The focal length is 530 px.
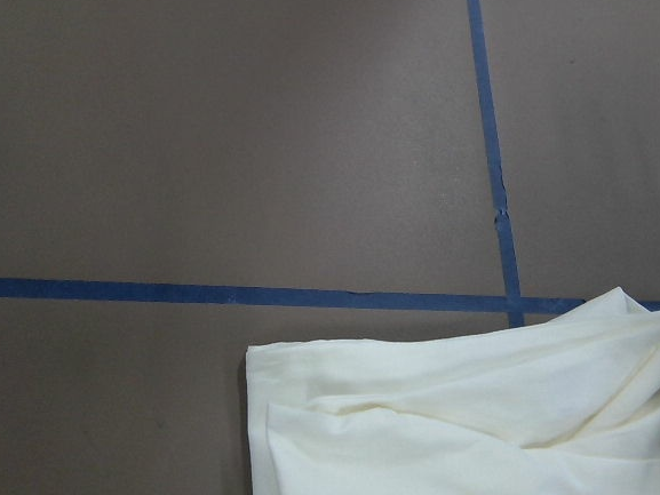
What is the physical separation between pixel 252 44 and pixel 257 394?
0.22m

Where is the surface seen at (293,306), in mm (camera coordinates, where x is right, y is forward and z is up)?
(-20, 291, -33)

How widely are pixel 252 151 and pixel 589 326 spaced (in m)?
0.23

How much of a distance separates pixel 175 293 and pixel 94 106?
0.409 ft

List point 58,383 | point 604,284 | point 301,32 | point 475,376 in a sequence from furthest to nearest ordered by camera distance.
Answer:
point 301,32, point 604,284, point 475,376, point 58,383

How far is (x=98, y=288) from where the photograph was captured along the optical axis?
0.917ft

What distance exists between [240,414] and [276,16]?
0.26 m

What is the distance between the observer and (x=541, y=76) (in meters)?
0.38

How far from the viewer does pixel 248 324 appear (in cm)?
28.4

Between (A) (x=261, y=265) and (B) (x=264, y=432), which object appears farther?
(A) (x=261, y=265)

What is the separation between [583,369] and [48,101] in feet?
1.13

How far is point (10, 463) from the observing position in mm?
247

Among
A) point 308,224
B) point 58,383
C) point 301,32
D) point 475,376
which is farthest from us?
point 301,32

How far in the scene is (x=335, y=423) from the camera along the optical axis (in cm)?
26.7

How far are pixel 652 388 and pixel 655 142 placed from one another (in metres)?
0.18

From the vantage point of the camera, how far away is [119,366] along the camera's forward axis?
0.27 meters

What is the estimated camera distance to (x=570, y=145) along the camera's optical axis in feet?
1.20

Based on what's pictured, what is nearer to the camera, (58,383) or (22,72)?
(58,383)

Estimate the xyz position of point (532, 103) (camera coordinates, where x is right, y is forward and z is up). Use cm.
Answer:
(14.2, 37.2, 10.1)

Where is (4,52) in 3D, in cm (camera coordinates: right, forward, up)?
(-19.3, 31.7, 11.6)

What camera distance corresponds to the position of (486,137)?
35.3 centimetres

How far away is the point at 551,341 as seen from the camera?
0.987 ft

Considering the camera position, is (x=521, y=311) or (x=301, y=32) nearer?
(x=521, y=311)
